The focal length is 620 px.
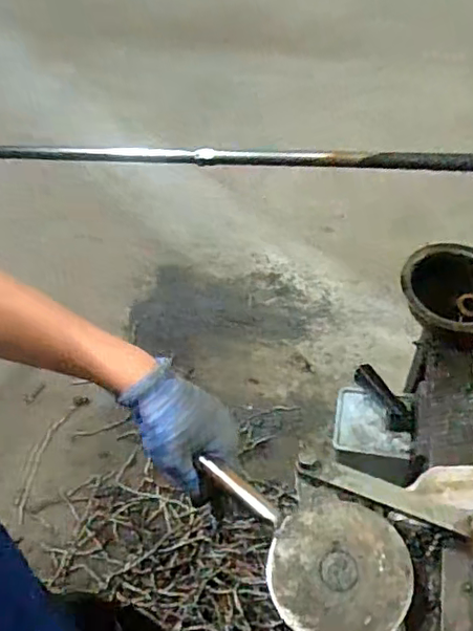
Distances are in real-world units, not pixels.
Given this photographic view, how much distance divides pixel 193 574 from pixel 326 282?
2.822ft

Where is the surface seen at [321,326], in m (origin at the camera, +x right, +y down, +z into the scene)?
(0.236, 0.030, 1.711)

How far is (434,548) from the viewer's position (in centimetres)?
45.4

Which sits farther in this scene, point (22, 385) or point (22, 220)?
point (22, 220)

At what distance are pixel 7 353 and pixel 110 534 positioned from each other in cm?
96.7

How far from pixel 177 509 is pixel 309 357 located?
0.55m

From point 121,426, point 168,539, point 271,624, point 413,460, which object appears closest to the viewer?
point 413,460

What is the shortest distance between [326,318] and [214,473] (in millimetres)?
1267

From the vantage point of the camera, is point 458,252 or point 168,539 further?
point 168,539

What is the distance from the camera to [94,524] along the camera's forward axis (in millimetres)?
1358

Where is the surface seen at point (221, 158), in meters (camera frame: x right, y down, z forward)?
(-0.016, -0.175, 0.693)

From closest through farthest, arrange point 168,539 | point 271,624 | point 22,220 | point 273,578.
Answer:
point 273,578 → point 271,624 → point 168,539 → point 22,220

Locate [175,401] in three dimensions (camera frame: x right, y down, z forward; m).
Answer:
(-0.048, 0.068, 0.492)

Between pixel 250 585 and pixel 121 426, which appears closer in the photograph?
pixel 250 585

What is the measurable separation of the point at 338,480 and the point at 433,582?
9.7 centimetres

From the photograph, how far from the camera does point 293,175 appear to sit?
1.75m

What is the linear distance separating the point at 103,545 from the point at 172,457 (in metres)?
0.95

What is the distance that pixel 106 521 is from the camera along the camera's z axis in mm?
1360

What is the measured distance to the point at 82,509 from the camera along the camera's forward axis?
54.35 inches

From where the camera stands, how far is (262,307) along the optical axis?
1724 millimetres

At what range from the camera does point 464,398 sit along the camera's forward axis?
713 millimetres

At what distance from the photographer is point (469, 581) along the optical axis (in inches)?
16.99

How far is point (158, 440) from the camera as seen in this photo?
1.603 feet
